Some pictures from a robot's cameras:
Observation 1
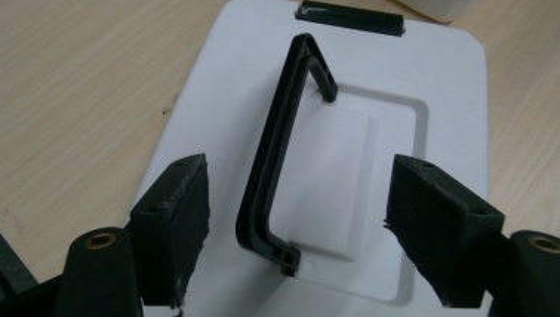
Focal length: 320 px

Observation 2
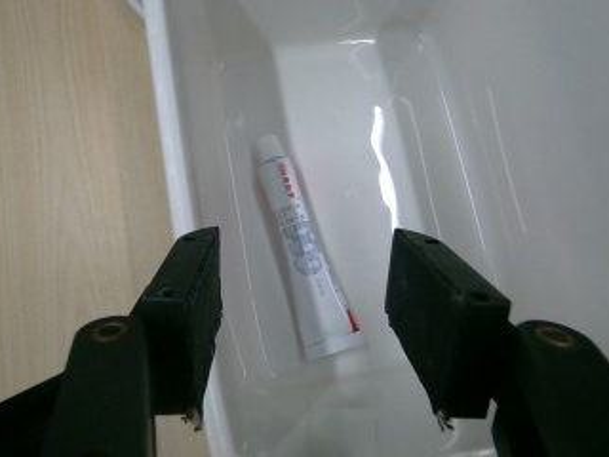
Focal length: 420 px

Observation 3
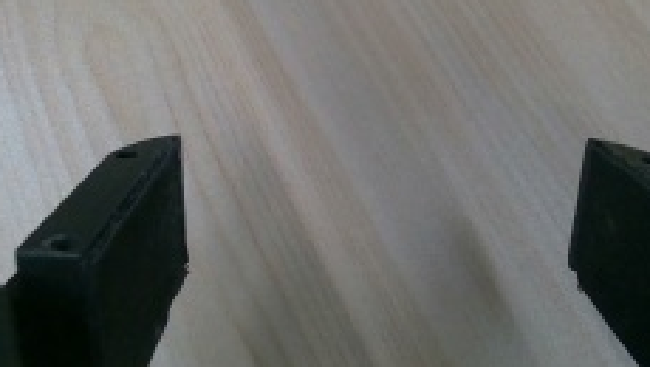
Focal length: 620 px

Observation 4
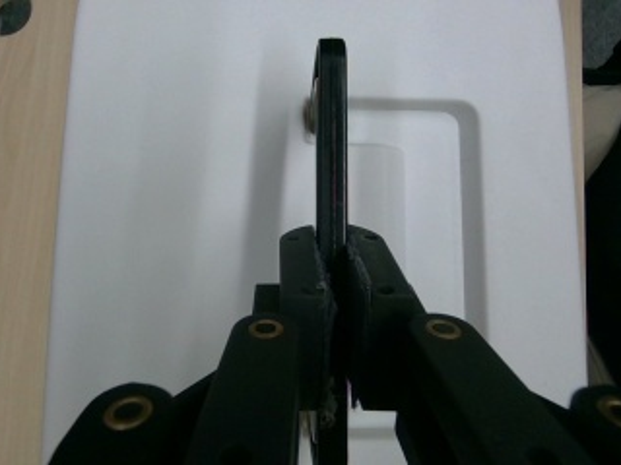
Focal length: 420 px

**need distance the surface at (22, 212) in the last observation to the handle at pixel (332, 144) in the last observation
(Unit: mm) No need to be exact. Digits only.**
349

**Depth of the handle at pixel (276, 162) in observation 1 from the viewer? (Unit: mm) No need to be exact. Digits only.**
132

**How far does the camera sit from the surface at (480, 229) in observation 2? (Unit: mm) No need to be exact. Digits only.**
274

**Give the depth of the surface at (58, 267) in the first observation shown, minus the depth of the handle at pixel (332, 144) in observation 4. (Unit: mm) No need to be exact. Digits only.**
67

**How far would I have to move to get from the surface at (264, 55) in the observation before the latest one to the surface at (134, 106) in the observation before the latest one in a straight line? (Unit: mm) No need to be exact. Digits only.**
31

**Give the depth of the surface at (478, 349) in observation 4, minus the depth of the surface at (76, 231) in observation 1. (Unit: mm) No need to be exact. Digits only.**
-118

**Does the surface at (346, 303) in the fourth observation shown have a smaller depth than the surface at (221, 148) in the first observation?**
yes

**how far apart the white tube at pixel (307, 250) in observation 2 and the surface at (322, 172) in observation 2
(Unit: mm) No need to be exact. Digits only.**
58

